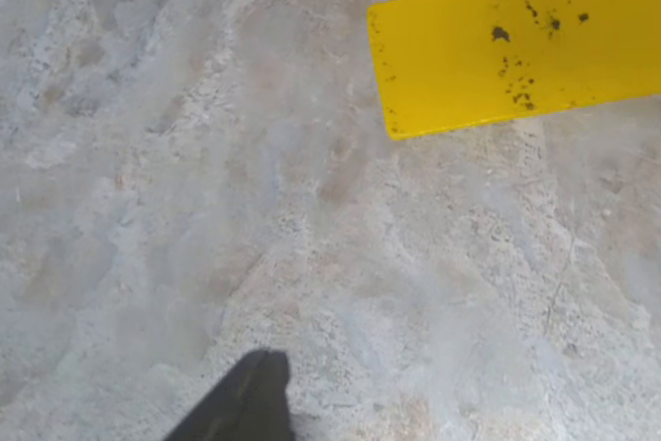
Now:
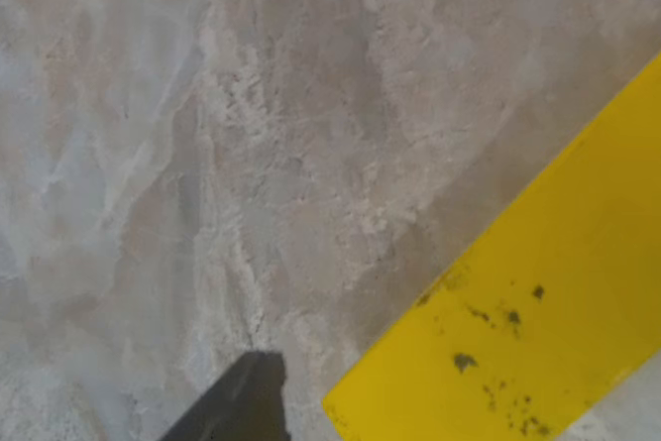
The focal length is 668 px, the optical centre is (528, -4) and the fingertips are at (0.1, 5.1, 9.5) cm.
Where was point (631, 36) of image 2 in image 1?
out of view
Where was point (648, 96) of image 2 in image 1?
out of view
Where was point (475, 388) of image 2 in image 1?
[496, 56]
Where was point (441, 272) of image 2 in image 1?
out of view
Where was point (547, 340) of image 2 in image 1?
[570, 50]
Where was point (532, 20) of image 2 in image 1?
out of view
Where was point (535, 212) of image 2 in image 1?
out of view
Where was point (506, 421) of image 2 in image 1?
[506, 88]
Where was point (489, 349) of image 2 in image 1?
[524, 35]
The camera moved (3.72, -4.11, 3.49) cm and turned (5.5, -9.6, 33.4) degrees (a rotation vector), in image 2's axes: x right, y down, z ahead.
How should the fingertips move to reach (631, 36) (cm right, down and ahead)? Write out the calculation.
Match in image 1: out of view, so can't triangulate
Estimated depth: about 11.3 cm
Right of the camera = (x - centre x) * depth / focal length = (631 - 528) * 11.3 / 668 = 1.7 cm
Down from the camera = (y - centre y) * depth / focal length = (36 - (-4)) * 11.3 / 668 = 0.7 cm
Offset = (right, down, depth) - fingertips = (1.7, 0.7, 11.3) - (0.1, 5.1, 9.5) = (1.6, -4.4, 1.8) cm
Would the fingertips close on that exact spot? no
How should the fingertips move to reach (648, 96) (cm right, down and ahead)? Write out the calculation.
Match in image 1: out of view, so can't triangulate
Estimated depth: about 9.8 cm
Right of the camera = (x - centre x) * depth / focal length = (648 - 528) * 9.8 / 668 = 1.8 cm
Down from the camera = (y - centre y) * depth / focal length = (96 - (-4)) * 9.8 / 668 = 1.5 cm
Offset = (right, down, depth) - fingertips = (1.8, 1.5, 9.8) - (0.1, 5.1, 9.5) = (1.7, -3.6, 0.3) cm
Would the fingertips close on that exact spot? no
